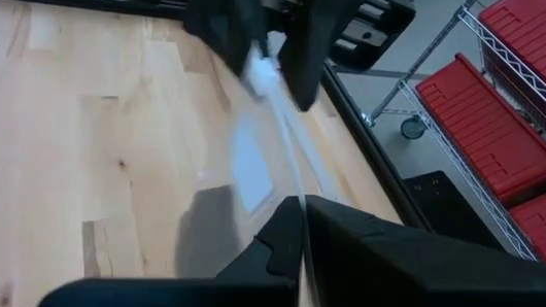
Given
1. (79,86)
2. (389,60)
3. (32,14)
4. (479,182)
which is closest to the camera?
(79,86)

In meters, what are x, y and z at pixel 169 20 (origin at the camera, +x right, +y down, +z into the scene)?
(-0.161, -0.207, 0.511)

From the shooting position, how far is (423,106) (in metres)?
1.38

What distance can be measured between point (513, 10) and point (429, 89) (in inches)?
14.52

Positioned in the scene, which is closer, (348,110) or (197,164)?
(197,164)

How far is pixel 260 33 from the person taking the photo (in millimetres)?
154

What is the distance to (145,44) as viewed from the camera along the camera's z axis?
17.98 inches

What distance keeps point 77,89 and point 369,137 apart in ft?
1.26

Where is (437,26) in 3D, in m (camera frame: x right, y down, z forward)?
(1.558, -1.207, 3.150)

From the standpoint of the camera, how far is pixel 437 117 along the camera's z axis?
131.2 centimetres

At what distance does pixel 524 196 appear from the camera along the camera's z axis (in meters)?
1.12

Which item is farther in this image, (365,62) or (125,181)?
(125,181)

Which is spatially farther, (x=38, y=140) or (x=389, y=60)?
(x=389, y=60)

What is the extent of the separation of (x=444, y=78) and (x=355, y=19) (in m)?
1.29

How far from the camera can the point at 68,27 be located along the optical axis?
42.4 centimetres

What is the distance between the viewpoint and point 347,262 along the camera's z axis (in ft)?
0.23

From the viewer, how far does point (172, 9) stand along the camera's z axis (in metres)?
0.51

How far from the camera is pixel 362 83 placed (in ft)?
6.81

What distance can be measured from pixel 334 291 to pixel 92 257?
10.22 inches

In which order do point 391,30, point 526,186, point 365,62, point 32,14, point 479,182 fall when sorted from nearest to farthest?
point 391,30, point 365,62, point 32,14, point 526,186, point 479,182

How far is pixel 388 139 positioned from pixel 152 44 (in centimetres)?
155.3

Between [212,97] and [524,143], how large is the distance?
1.14 metres

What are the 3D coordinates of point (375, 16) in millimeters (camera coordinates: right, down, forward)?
(67, -89, 217)
